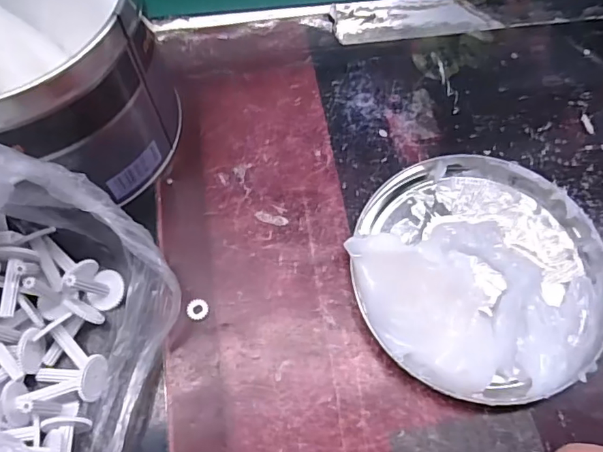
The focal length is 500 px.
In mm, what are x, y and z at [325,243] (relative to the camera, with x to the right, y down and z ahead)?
(13, 9, 271)

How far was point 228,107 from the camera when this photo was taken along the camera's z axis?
30.6cm

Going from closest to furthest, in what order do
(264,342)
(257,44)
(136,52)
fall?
(136,52), (264,342), (257,44)

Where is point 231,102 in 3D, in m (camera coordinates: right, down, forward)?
(-0.043, -0.076, 0.308)

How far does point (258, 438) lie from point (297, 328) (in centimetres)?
5.4

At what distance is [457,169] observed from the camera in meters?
0.290

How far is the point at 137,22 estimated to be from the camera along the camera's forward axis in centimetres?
22.0

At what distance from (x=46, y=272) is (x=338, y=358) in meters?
0.150

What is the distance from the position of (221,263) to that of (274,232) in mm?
33

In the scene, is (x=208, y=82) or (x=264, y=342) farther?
(x=208, y=82)

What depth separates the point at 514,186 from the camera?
0.941 feet

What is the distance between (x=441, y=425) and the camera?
0.234 m

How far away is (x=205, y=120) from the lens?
30.2cm

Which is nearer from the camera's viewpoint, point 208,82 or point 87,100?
point 87,100

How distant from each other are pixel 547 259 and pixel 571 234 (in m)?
0.022

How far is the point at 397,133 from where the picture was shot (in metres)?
0.301

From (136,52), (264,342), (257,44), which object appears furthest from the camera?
(257,44)

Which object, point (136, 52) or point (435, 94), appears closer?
point (136, 52)

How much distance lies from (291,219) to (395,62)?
13.0cm

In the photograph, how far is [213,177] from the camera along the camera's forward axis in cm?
28.5

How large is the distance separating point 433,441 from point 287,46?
24.6 cm

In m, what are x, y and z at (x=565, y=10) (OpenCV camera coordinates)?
(0.180, -0.147, 0.344)

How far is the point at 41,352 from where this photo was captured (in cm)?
24.0
